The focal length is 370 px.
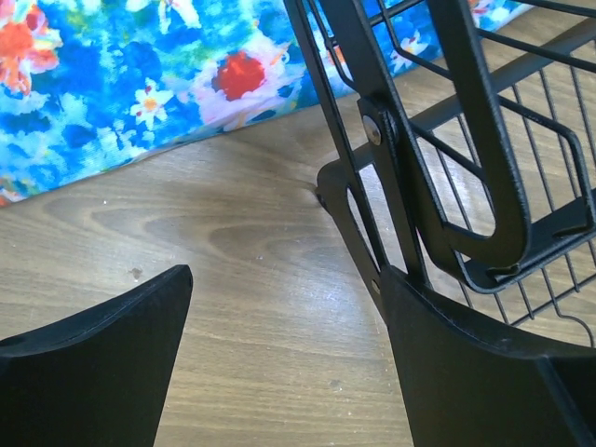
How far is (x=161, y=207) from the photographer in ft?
0.666

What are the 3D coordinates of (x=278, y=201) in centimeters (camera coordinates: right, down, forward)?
(-1.3, -1.5, 21.3)

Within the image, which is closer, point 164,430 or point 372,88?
point 372,88

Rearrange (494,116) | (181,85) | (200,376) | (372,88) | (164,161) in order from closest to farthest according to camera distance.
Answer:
(494,116), (372,88), (181,85), (164,161), (200,376)

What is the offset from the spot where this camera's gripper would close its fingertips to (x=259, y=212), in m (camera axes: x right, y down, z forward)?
(-0.018, -0.028, 0.064)

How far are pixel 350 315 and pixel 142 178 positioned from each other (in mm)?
153

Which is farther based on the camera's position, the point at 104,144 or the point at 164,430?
the point at 164,430

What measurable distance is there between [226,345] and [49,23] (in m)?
0.189

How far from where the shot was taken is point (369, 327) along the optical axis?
9.67 inches

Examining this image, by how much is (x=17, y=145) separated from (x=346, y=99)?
16.5cm

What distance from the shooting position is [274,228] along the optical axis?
0.217 metres

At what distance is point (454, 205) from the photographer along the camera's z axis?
0.233 meters

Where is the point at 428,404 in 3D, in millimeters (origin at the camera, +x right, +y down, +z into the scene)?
(34, 47, 97)

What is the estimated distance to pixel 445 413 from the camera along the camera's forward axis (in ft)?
0.281

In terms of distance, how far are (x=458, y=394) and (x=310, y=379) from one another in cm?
18.5

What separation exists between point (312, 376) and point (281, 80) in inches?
7.40

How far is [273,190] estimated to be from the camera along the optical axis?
211 mm

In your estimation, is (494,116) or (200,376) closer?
(494,116)

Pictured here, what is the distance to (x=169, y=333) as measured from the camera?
0.418 feet

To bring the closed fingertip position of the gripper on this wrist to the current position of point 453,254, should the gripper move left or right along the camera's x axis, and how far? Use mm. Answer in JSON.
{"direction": "right", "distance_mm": 52}

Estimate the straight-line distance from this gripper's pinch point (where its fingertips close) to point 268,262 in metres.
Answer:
0.074

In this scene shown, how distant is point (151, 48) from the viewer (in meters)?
0.166

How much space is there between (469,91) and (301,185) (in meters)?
0.145

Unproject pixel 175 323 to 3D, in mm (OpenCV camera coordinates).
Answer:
(-46, 35, 133)

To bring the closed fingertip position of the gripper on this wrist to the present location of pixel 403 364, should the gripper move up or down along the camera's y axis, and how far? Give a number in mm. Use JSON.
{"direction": "down", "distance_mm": 27}

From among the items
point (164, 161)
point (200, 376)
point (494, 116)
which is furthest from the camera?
point (200, 376)

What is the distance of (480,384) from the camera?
0.069m
